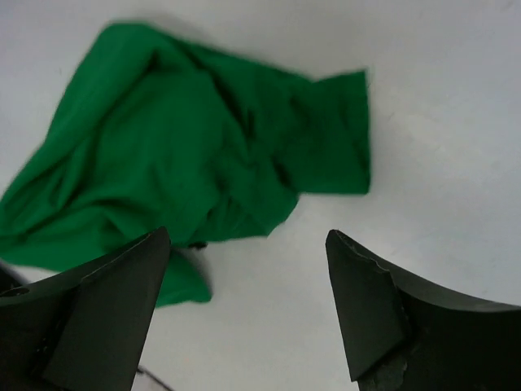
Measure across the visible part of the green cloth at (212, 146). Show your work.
Actual size: about 24.2 cm
Edges: (41, 146), (368, 146)
Apparent size = 368 - 41 = 327 px
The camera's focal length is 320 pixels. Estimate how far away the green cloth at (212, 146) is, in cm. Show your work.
Depth = focal length * actual size / apparent size = 320 * 24.2 / 327 = 23.7 cm
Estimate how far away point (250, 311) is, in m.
0.33
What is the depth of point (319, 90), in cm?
24.5
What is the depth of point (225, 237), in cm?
29.0
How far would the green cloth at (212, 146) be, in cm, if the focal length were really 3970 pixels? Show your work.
Depth = focal length * actual size / apparent size = 3970 * 24.2 / 327 = 293.8 cm
